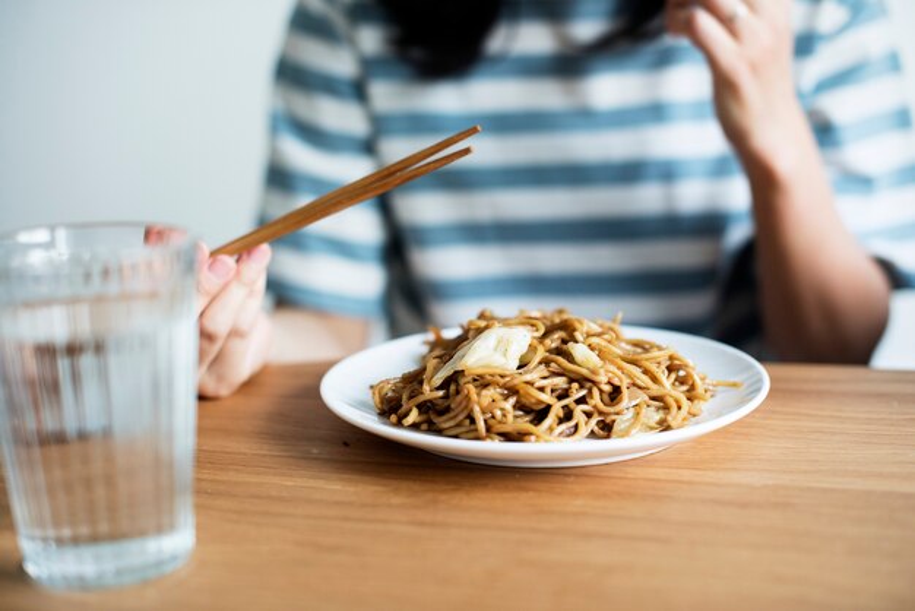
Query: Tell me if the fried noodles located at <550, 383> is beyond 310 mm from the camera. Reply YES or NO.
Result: YES
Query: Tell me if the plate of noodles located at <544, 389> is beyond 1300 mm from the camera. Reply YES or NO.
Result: NO
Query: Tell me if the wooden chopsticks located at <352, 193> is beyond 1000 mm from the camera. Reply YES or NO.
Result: NO
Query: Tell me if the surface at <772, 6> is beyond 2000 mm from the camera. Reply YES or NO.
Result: NO
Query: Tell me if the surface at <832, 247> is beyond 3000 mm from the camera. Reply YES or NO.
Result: NO
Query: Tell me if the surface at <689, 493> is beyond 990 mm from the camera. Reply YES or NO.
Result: NO
